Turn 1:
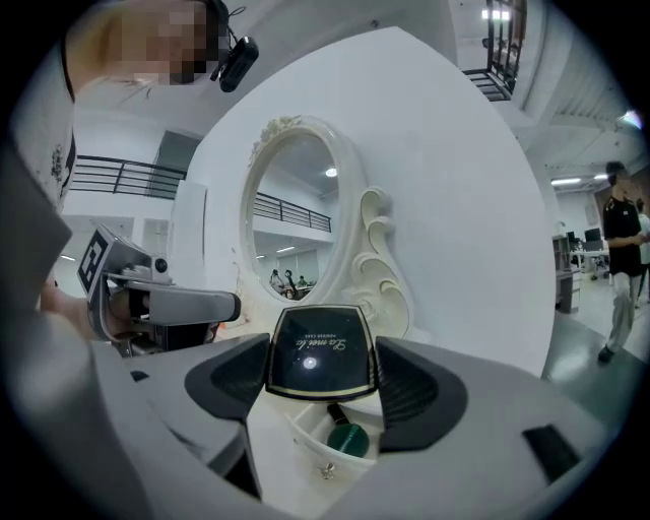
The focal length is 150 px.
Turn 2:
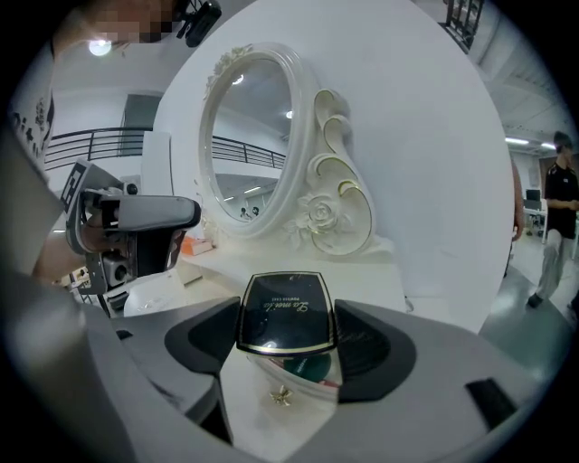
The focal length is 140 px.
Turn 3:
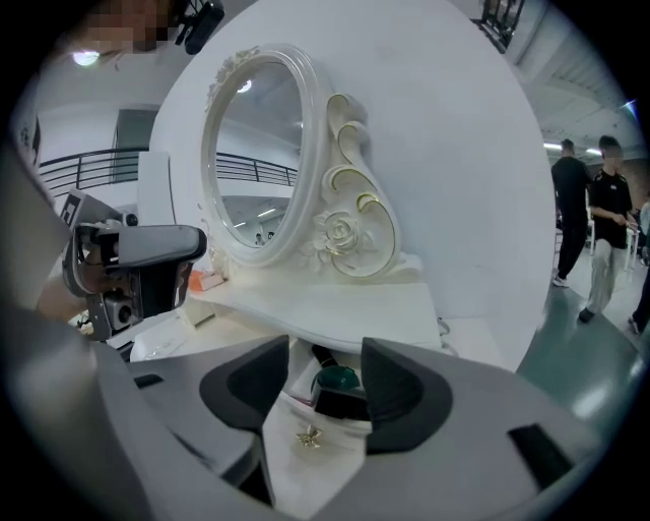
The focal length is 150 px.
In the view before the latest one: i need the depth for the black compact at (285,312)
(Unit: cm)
Roughly 9.4 cm
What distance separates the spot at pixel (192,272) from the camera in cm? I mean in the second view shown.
Roughly 41.7 cm
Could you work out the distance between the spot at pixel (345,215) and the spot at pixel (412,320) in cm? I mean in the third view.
Roughly 16.7 cm
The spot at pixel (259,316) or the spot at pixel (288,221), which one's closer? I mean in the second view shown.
The spot at pixel (259,316)
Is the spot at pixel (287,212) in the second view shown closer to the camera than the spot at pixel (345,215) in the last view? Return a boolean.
False
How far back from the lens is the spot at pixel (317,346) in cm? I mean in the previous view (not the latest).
Roughly 7.8 cm
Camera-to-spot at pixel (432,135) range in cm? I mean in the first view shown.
Roughly 22.5 cm
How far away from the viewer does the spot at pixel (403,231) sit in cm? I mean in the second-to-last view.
Roughly 19.3 cm
